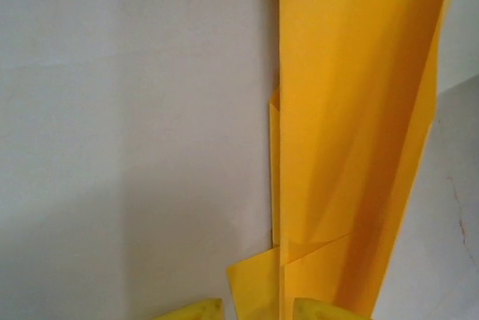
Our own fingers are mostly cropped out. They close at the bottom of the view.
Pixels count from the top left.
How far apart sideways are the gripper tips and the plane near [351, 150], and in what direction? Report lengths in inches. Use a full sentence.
The arm's lateral step to align the jaws with the plane near [351, 150] is 1.1 inches to the right.
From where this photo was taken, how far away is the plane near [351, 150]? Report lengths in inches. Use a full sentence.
The estimated depth of the plane near [351, 150] from the camera is 4.2 inches.
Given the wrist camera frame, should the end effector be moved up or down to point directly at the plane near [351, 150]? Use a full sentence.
The gripper, to aim squarely at the plane near [351, 150], must move in the image up.
